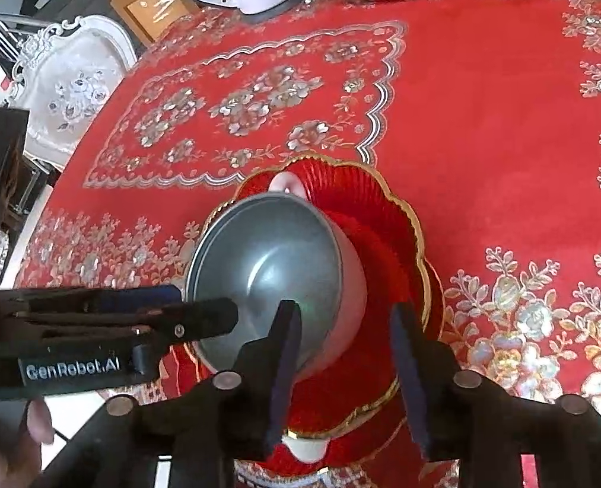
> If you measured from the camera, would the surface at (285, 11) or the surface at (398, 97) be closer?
surface at (398, 97)
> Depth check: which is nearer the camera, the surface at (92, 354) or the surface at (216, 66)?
surface at (92, 354)
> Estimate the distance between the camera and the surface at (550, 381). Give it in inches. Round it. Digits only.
7
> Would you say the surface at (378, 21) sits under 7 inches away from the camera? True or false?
false
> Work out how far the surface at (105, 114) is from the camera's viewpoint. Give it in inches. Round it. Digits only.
28
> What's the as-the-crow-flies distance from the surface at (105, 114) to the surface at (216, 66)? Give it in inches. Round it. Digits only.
14
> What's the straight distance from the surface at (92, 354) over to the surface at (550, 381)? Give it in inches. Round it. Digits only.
10
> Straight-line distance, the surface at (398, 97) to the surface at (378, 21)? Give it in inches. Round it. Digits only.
7
